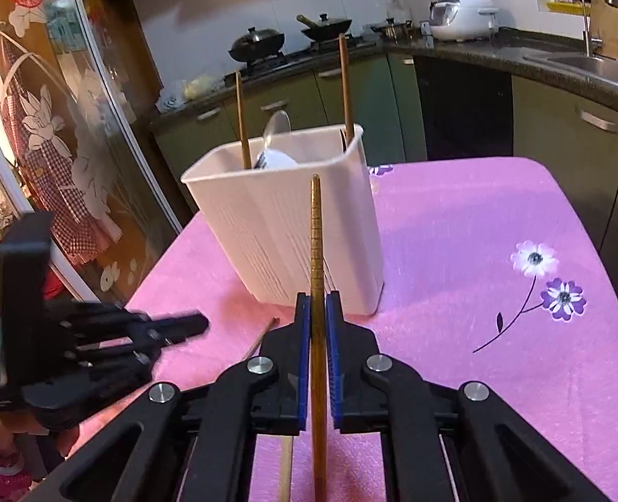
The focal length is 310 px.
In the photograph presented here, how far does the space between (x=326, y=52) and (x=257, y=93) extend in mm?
455

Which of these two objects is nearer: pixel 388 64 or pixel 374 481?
pixel 374 481

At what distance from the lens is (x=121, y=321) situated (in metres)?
0.201

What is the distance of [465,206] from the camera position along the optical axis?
1.164 feet

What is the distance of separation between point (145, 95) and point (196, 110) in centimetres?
46.8

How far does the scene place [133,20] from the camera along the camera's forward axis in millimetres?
1345

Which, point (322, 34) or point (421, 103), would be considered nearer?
point (421, 103)

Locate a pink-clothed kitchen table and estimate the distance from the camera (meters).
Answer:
(536, 393), 0.172 meters

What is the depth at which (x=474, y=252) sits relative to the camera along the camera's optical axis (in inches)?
11.70

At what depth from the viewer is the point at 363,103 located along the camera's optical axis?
1.500 metres

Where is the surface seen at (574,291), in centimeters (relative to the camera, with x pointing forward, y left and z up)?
(21.4, -24.9, -4.4)

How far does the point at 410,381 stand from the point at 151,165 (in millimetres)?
1580

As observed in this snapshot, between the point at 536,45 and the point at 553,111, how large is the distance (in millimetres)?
580

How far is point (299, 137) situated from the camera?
241mm

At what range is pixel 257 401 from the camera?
7.3 cm

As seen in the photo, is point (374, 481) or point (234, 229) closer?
point (374, 481)

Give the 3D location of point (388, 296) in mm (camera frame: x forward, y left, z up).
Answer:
(293, -76, -44)

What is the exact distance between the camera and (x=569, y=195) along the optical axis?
61.4cm
